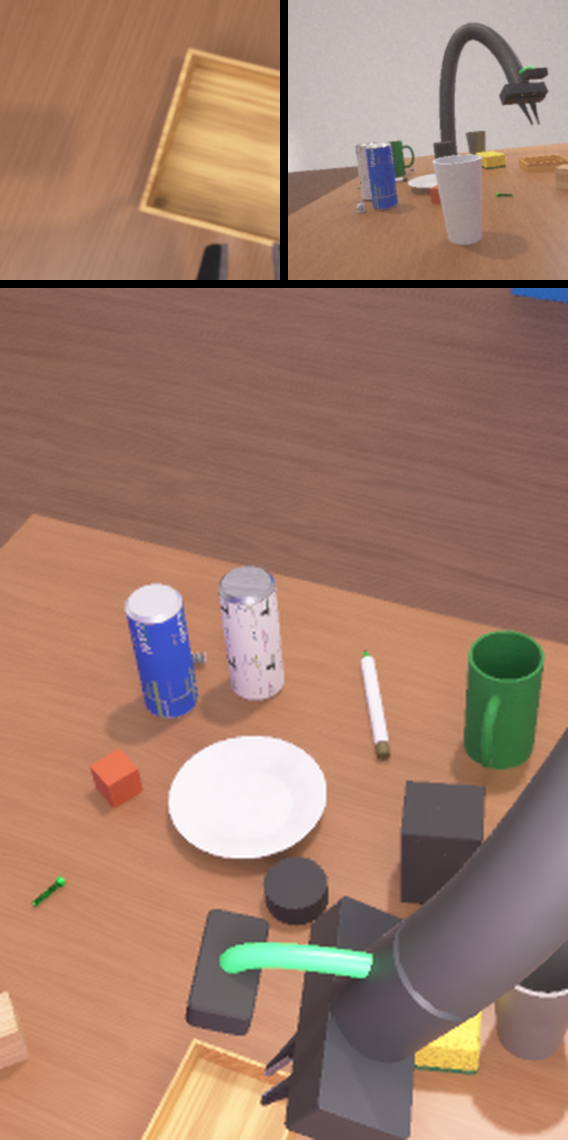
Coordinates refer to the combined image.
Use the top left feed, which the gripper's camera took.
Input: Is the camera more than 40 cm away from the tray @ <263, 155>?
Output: No
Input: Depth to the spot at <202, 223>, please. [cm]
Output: 22.2
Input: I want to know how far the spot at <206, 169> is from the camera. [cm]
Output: 25.0
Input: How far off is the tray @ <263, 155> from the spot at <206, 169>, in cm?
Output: 3.6
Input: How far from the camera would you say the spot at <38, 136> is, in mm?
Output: 280
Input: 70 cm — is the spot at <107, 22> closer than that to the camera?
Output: Yes
